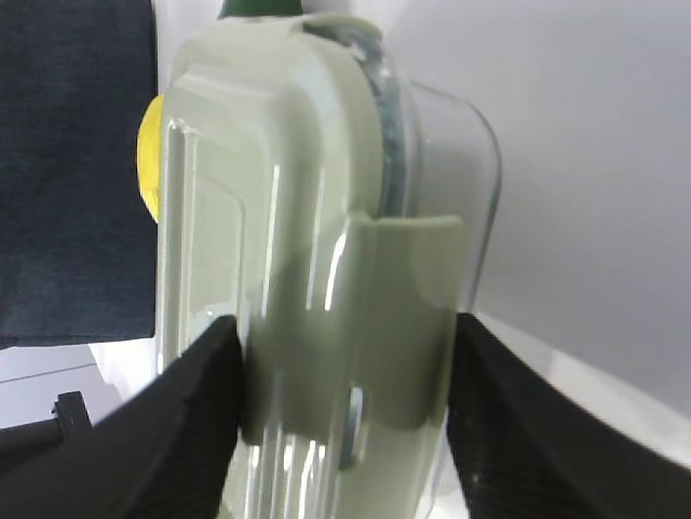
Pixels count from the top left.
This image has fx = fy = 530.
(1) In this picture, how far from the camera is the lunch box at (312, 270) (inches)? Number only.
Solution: 3.9
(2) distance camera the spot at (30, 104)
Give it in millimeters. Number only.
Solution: 317
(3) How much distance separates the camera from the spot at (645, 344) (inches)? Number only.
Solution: 4.4
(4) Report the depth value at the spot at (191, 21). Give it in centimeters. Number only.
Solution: 30.6
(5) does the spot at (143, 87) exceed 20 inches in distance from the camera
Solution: no
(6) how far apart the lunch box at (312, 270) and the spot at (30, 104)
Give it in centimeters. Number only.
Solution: 29.5
